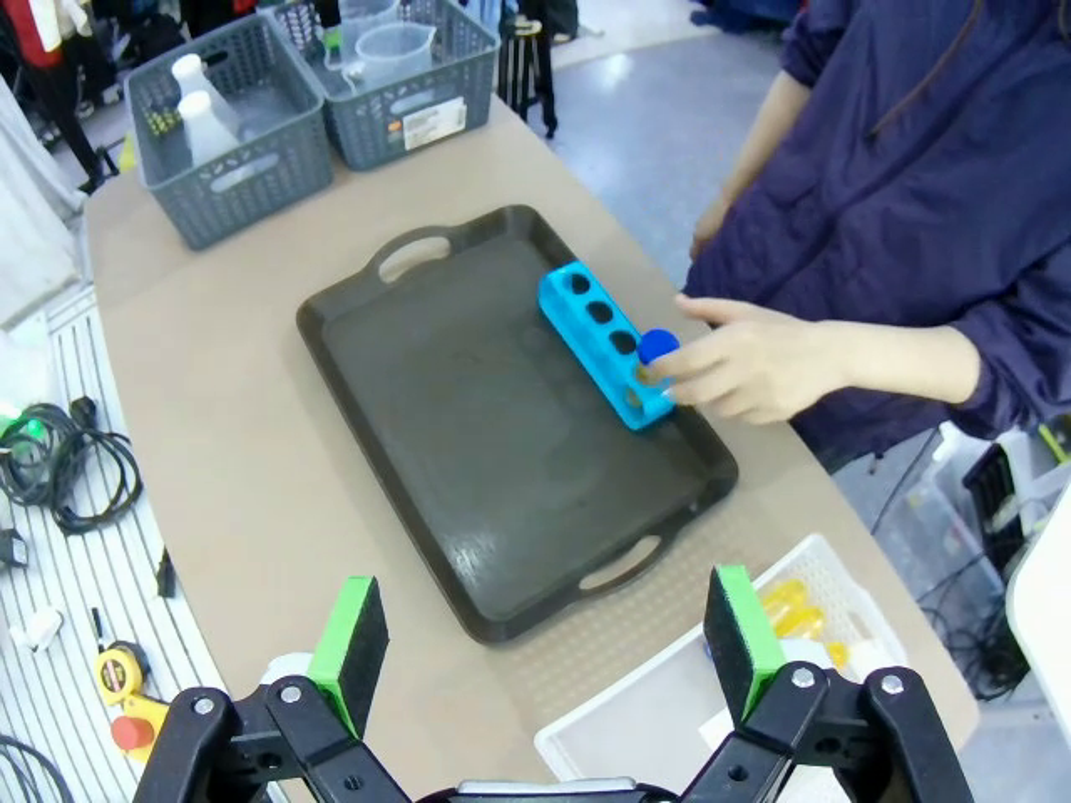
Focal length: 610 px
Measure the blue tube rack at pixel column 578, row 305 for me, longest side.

174 mm

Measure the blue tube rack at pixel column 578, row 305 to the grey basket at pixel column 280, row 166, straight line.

377 mm

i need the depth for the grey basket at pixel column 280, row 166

608 mm

